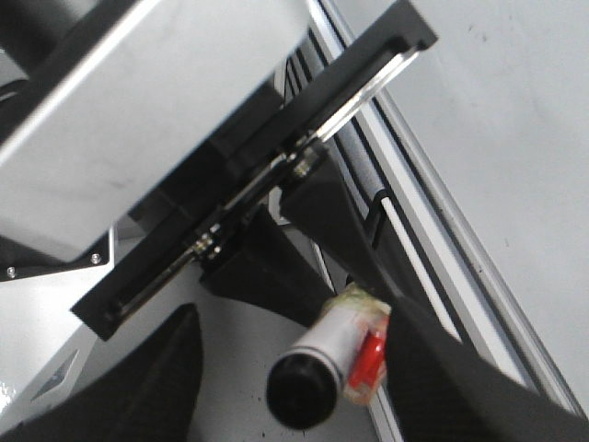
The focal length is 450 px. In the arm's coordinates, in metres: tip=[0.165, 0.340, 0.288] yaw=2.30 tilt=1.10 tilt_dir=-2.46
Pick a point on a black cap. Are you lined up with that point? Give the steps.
Black cap: pixel (301, 393)
Going straight down, the gripper lands at: (300, 333)
Offset right in the picture: about -0.001 m
Offset up in the picture: about -0.019 m
Picture right, in the arm's axes = (cos(yaw), sin(yaw)) = (cos(2.30), sin(2.30)) = (-0.666, 0.746)
Picture up, in the arm's axes = (-sin(yaw), cos(yaw)) = (-0.746, -0.666)
Move = offset right * picture right + offset up * picture up = -0.001 * (-0.666, 0.746) + (-0.019) * (-0.746, -0.666) = (0.015, 0.012) m
Goal = tip + move = (0.165, 0.340) + (0.015, 0.012) = (0.180, 0.352) m
Length of the move = sqrt(0.015^2 + 0.012^2) = 0.019 m
Lined up (within 0.02 m)? 0.019 < 0.02, so yes
